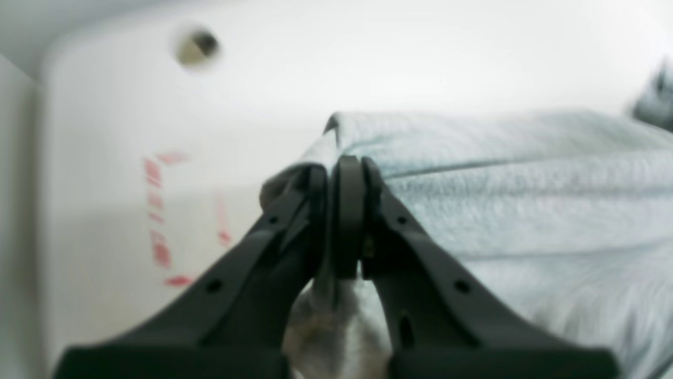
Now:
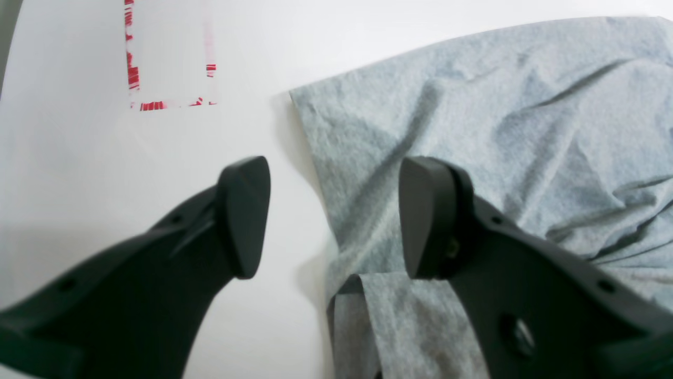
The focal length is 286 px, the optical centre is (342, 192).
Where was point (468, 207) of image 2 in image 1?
on the gripper
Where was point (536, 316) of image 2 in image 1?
on the gripper
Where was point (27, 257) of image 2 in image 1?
out of view
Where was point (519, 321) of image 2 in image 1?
on the gripper
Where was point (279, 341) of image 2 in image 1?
out of view
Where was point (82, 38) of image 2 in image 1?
[131, 226]
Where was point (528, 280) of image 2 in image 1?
on the gripper
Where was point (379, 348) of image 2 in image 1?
out of view
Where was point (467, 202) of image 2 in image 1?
on the gripper
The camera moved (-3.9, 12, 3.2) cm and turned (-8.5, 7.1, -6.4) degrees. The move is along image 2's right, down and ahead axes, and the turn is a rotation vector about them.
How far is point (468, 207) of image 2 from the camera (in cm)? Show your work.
Match in image 1: it moves with the camera, so can't triangulate
Depth ≈ 8.0 cm
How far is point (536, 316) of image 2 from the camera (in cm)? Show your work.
Match in image 1: it moves with the camera, so can't triangulate
Depth ≈ 6.1 cm
